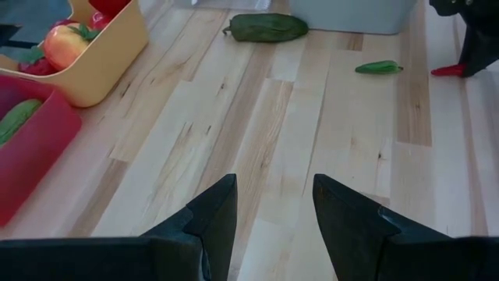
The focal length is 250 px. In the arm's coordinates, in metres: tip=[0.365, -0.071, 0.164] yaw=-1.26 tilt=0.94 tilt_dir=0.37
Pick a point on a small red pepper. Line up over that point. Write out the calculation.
Small red pepper: pixel (454, 70)
Going straight down, the gripper lands at: (276, 256)
Offset right in the picture ≈ 0.249 m
Offset up in the picture ≈ 0.219 m
Picture right, in the arm's axes = (cos(yaw), sin(yaw)) = (cos(-1.26), sin(-1.26)) = (0.306, -0.952)
Picture up, in the arm's axes = (-sin(yaw), cos(yaw)) = (0.952, 0.306)
Move = offset right × picture right + offset up × picture up = 0.249 × (0.306, -0.952) + 0.219 × (0.952, 0.306) = (0.285, -0.170) m
Goal = tip + move = (0.365, -0.071) + (0.285, -0.170) = (0.650, -0.241) m
Length of the move = √(0.285² + (-0.170)²) = 0.332 m
Lined up already (within 0.02 m)? 0.332 ≥ 0.02, so no
